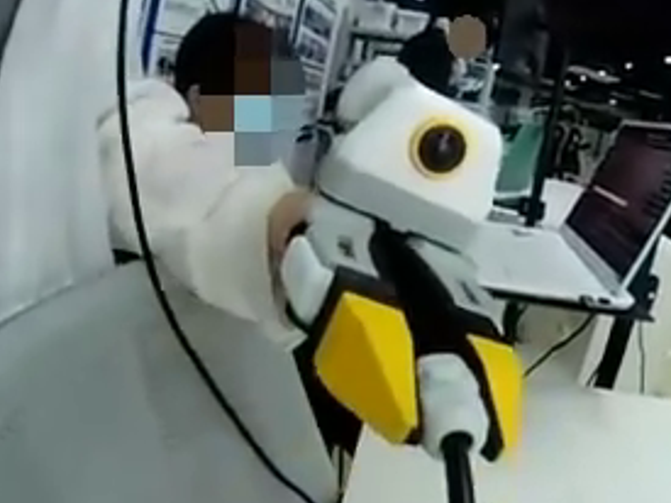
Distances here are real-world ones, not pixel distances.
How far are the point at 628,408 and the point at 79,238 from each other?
65.4 cm

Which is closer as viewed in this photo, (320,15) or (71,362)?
(71,362)

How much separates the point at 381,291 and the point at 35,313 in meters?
0.168

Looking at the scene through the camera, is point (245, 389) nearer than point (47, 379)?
No

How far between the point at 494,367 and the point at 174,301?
214 millimetres

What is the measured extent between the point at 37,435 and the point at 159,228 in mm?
144

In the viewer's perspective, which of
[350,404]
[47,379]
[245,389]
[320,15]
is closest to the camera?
[350,404]

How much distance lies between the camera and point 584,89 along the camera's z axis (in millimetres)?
4306

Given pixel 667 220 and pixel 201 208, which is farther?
pixel 667 220

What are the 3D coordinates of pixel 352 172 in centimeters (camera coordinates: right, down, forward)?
(0.7, -3.5, 22.6)

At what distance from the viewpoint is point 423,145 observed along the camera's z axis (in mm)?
223

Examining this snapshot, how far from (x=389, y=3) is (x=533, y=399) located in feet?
13.688

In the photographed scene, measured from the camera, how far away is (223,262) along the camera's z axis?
29.0 centimetres

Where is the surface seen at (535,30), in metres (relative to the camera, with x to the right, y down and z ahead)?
(0.559, -0.697, 1.387)

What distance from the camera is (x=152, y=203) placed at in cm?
30.7

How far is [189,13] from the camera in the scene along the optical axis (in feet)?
6.787

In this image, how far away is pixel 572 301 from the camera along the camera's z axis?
55.6 cm

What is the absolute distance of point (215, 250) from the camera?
29.1 centimetres

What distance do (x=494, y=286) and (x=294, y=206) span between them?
0.369 m

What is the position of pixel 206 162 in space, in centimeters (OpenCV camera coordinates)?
(-8.3, -5.7, 31.5)

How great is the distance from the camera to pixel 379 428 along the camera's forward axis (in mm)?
131

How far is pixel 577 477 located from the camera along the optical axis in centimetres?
44.4

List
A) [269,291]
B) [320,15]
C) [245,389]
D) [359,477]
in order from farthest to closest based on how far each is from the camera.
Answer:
[320,15], [359,477], [245,389], [269,291]
